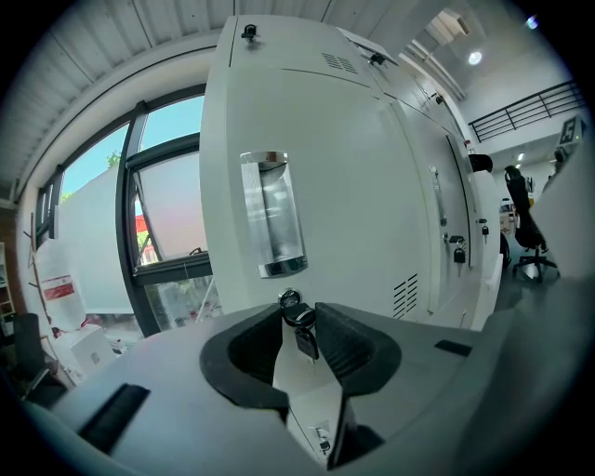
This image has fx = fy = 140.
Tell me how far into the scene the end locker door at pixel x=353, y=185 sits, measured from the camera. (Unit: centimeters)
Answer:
14.2 centimeters.
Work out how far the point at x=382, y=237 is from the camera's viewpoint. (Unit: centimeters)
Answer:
14.7 centimeters.
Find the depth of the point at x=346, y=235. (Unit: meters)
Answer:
0.138 meters.
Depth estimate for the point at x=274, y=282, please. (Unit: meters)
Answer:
0.119 meters.
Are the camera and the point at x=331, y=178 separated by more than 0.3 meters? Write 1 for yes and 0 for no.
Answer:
0
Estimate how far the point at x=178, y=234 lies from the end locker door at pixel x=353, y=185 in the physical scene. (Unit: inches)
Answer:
47.5 inches.
